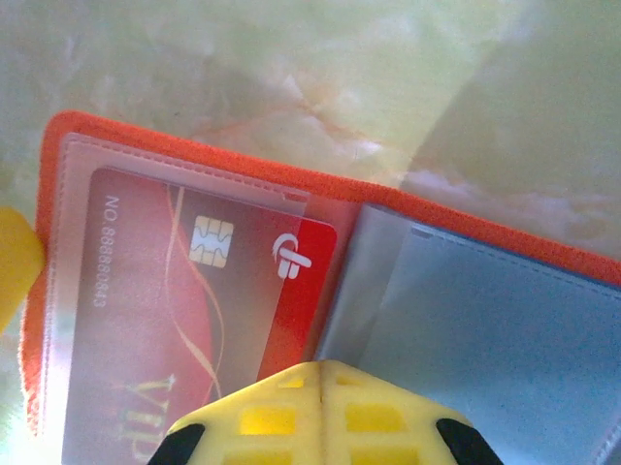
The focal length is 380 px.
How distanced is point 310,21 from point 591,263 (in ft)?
0.273

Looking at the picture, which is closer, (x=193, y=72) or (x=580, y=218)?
(x=580, y=218)

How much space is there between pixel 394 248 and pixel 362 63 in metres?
0.045

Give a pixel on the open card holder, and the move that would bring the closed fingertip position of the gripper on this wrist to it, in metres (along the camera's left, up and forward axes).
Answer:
[466,320], offset (-0.030, 0.018, -0.015)

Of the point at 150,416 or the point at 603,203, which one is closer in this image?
the point at 603,203

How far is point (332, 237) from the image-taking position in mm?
85

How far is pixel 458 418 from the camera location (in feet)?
0.209

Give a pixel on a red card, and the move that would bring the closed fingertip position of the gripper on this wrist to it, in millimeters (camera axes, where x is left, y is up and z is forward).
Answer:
(165, 320), offset (39, 14, 2)

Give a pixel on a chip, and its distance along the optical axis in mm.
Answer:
[213, 242], 87 mm

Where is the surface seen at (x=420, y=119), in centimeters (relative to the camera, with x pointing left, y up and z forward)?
(-2.5, 2.6, 8.6)

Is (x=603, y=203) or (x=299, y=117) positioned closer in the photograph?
(x=603, y=203)

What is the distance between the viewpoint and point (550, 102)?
0.251ft

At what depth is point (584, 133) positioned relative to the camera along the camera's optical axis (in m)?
0.075

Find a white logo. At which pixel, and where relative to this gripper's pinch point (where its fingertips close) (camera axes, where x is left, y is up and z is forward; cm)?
(286,257), offset (0.8, 3.1, -0.6)

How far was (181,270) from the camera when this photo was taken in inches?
3.55

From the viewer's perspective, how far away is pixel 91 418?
0.342 ft

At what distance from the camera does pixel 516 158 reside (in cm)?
8.0

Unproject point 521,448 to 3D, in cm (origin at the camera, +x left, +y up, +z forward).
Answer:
(-4.5, -4.7, 8.1)

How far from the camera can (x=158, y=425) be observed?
106mm

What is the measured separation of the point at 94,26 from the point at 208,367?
0.109 meters

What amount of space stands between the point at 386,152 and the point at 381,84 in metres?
0.016
